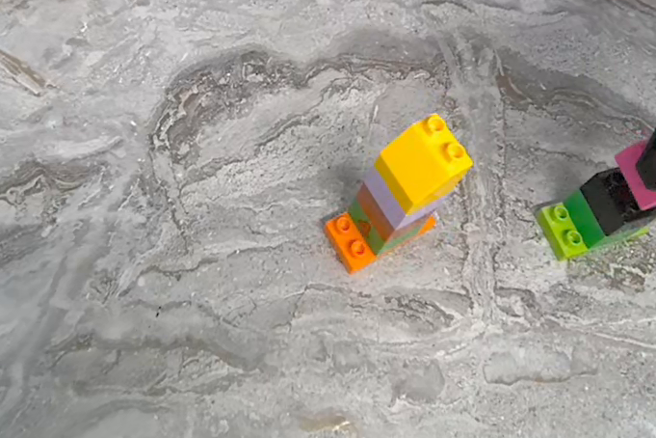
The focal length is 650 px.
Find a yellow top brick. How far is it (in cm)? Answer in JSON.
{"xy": [424, 162], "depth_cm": 32.3}
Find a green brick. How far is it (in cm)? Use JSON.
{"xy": [559, 227], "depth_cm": 40.6}
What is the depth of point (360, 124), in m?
0.435
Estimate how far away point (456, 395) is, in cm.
35.8
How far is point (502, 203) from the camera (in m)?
0.418
